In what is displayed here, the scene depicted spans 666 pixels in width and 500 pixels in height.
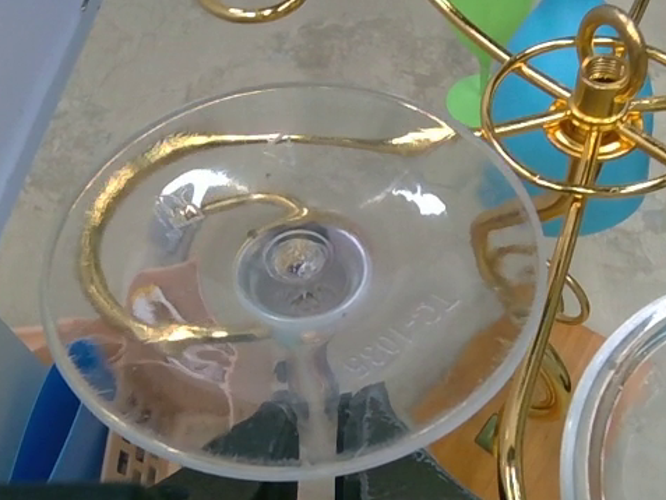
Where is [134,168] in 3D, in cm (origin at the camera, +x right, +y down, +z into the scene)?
(-2.9, -1.2, 8.9)

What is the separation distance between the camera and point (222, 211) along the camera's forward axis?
8.8cm

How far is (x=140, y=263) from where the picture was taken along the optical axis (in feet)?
0.266

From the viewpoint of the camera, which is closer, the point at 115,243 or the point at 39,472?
the point at 115,243

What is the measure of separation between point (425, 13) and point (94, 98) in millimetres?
390

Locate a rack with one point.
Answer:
(602, 81)

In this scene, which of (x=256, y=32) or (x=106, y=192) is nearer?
(x=106, y=192)

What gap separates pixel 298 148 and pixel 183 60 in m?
0.678

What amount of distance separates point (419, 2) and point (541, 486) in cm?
54.9

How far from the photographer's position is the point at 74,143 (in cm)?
67.4

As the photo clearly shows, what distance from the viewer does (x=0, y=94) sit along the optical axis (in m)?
0.678

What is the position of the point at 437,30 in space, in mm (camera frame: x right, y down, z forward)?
(116, -242, 667)

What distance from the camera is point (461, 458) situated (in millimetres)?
395

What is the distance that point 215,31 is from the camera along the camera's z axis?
2.426 feet

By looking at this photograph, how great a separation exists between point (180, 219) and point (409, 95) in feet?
1.851

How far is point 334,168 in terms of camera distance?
0.301 feet

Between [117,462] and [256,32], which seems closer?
[117,462]

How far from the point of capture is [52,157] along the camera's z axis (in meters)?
0.669
